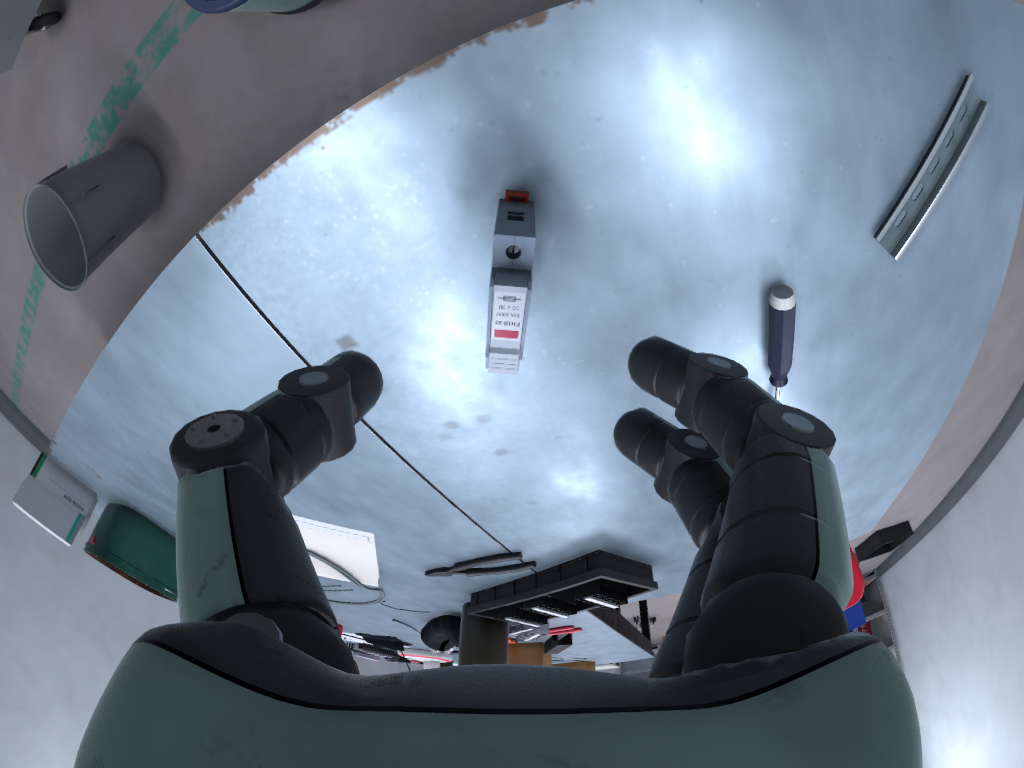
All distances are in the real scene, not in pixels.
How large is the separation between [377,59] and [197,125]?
39.6cm

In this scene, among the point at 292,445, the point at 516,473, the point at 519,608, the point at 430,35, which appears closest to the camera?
the point at 292,445

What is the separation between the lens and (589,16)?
0.128 m

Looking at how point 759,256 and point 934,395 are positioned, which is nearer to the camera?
point 759,256

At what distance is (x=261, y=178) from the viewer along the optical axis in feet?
0.595

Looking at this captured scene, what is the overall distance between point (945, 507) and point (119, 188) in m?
4.334

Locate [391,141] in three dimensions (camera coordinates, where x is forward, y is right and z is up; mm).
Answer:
(174, -60, 120)

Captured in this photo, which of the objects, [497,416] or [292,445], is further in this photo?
[497,416]

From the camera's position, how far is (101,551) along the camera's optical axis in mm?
490

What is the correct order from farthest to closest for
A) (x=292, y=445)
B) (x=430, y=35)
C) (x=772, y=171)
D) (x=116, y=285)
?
(x=116, y=285), (x=430, y=35), (x=772, y=171), (x=292, y=445)

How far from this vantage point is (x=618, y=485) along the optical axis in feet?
1.286

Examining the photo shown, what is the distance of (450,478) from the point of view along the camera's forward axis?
38.8cm

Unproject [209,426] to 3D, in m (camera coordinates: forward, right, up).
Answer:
(0.083, -0.075, -0.011)

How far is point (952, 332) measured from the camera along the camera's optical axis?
0.751 feet

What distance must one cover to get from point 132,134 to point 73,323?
2.854ft

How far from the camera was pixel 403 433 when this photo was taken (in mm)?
339

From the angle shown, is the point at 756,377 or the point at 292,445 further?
the point at 756,377

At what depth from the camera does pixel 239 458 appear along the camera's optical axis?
0.256 feet

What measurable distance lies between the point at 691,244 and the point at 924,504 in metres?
3.337

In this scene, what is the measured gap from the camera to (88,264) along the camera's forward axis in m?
0.437

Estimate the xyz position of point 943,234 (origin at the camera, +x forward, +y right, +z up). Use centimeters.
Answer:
(17.0, 32.1, 11.1)

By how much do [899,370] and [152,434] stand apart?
2.704 feet

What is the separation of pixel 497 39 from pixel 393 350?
0.202 m
